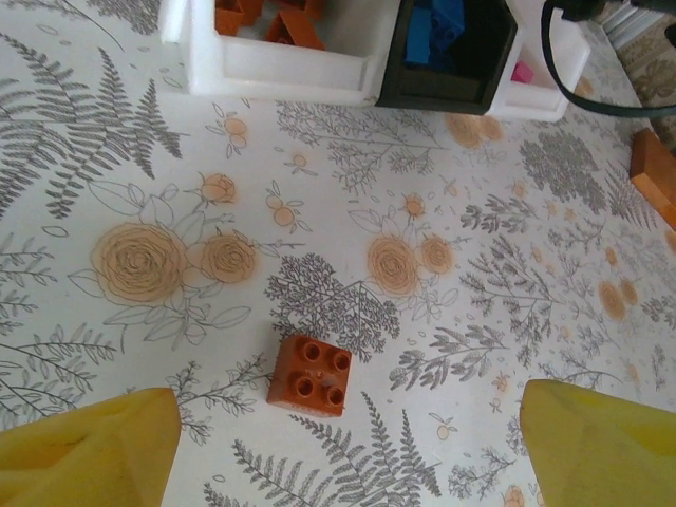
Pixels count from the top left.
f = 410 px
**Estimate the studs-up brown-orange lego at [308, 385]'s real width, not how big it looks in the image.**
3.5cm wide.

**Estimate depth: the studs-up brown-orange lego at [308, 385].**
18.6cm, roughly.

